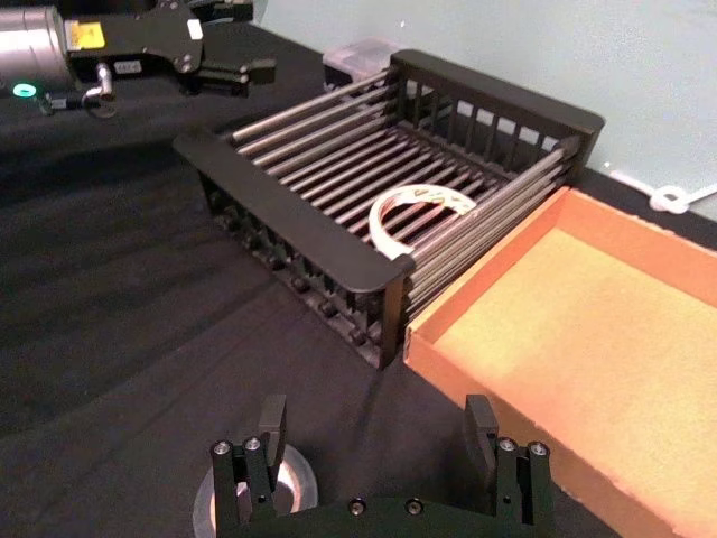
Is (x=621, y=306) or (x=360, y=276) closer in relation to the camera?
(x=360, y=276)

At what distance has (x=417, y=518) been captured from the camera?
0.377 ft

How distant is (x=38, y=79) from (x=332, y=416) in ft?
1.053

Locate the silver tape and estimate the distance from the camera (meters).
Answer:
(294,485), 0.215 meters

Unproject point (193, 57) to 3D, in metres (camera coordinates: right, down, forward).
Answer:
(-0.131, -0.170, 0.340)

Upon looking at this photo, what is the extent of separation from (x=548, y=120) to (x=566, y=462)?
25.6 cm

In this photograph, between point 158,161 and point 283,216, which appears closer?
point 283,216

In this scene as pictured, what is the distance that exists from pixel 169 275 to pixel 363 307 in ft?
0.542

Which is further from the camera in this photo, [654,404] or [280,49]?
[280,49]

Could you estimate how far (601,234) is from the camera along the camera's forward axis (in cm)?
35.6

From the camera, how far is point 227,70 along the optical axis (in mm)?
345

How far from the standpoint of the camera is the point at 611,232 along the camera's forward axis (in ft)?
1.144

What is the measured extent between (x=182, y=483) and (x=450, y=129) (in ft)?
1.232

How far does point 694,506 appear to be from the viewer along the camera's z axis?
0.228 meters

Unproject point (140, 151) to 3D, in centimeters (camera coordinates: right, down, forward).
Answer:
(-24.5, -13.8, 48.7)

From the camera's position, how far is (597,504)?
0.721 ft

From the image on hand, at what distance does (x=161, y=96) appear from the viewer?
1.913 feet

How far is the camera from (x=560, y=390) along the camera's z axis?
274 millimetres
